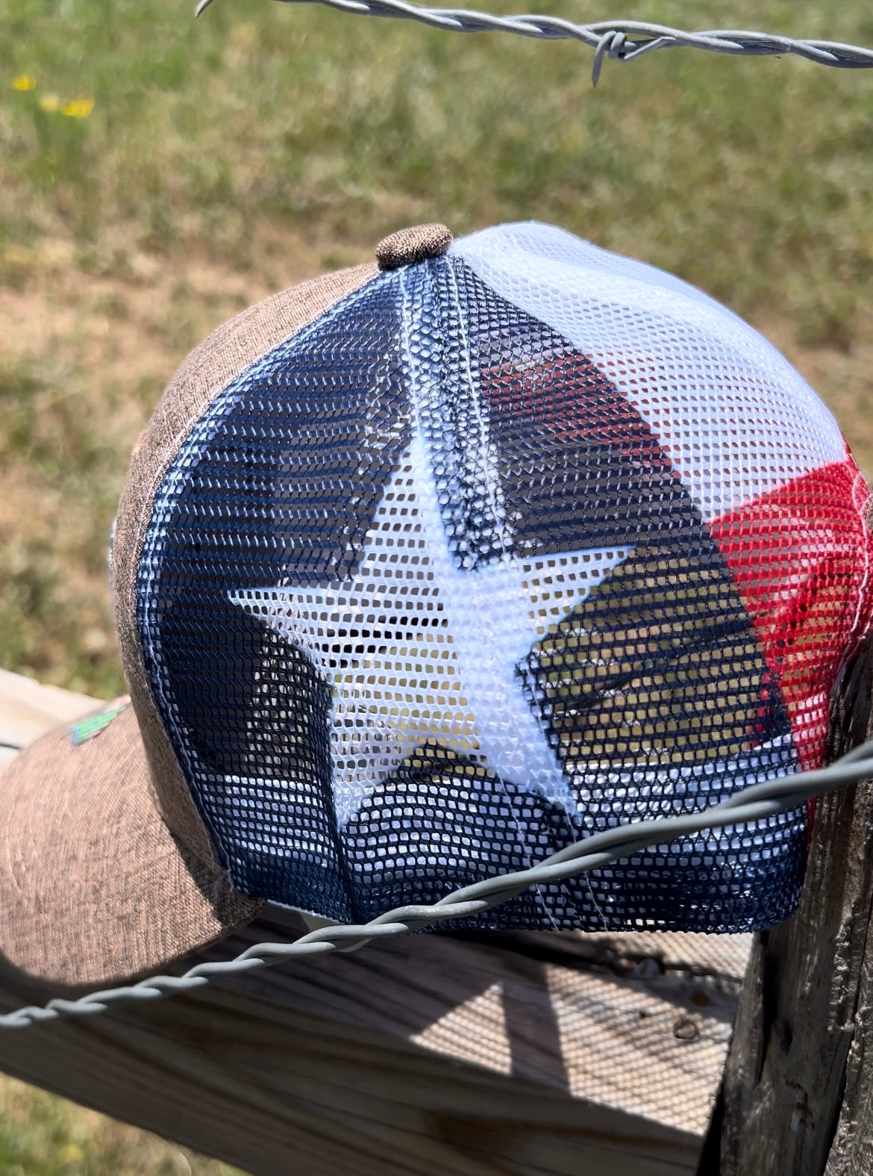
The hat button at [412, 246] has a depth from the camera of 16 inches.
